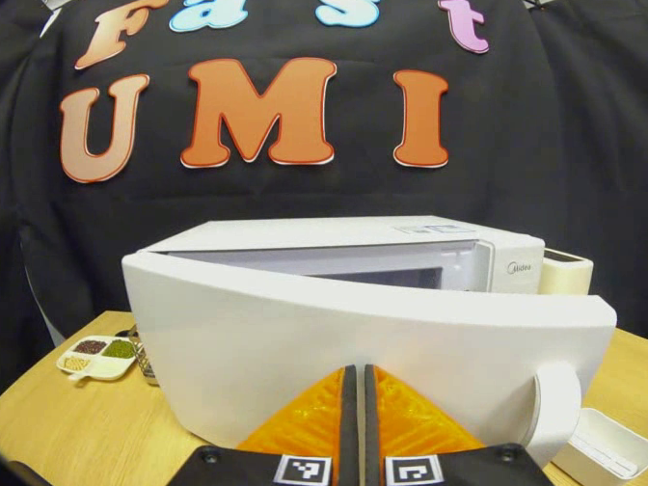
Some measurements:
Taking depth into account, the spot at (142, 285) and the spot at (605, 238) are 114.7 cm apart.
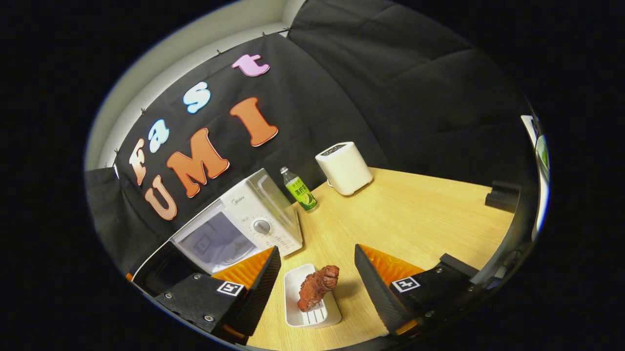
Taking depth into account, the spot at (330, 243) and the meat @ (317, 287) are 18.7 cm apart.
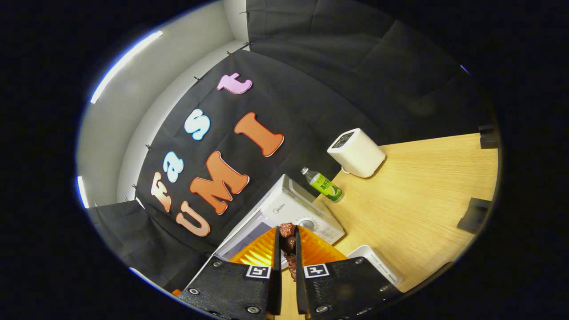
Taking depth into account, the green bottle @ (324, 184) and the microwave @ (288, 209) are 25.4 cm apart.
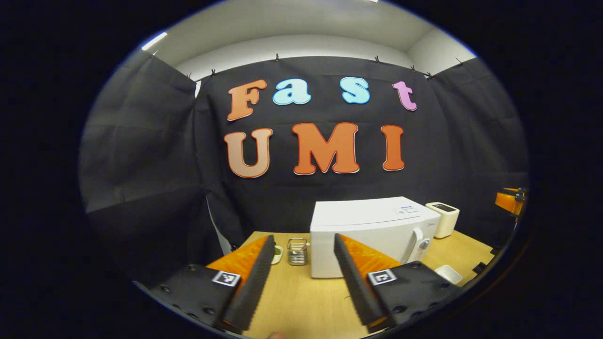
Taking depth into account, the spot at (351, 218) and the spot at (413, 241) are 22.9 cm apart.
